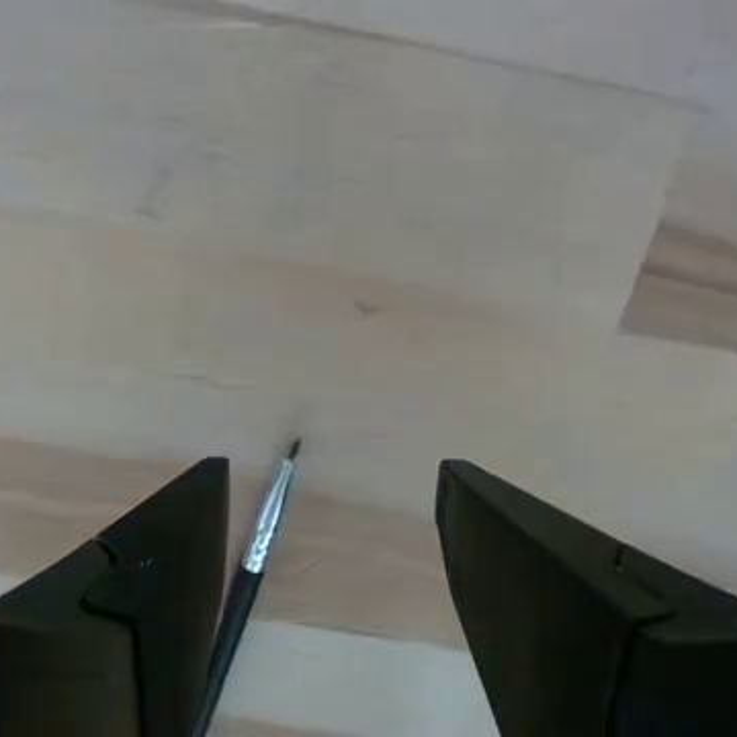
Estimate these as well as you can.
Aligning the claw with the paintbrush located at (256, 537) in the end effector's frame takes 0.6 in left and 1.4 in down.
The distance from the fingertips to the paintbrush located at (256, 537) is 2.1 in.
